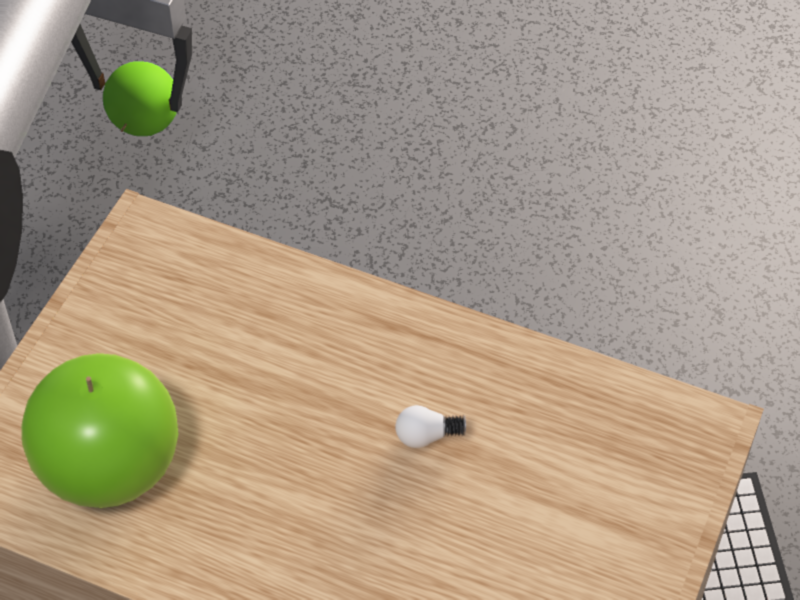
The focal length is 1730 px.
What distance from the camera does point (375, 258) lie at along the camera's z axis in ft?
6.10

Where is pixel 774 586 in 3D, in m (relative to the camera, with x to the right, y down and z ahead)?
(0.348, 0.266, 1.608)

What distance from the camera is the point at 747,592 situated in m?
1.60

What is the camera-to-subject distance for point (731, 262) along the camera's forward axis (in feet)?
6.11

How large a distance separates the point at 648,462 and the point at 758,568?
753 millimetres

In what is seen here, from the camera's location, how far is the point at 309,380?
3.103 ft

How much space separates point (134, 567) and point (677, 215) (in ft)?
3.74

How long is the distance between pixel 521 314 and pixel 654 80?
384 millimetres

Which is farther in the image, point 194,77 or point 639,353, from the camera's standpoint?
point 194,77

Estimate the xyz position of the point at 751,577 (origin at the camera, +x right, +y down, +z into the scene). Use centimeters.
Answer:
(32.8, 25.9, 161.4)

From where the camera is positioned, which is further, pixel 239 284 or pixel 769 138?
pixel 769 138

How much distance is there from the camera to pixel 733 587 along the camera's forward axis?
5.283 feet

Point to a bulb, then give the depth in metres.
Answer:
(426, 426), 0.905 metres

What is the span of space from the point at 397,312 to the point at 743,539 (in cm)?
77.1

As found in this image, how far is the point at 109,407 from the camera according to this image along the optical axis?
2.784 ft

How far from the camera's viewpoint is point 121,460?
84.8cm

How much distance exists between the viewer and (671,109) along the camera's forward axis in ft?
6.56

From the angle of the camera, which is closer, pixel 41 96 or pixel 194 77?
pixel 41 96
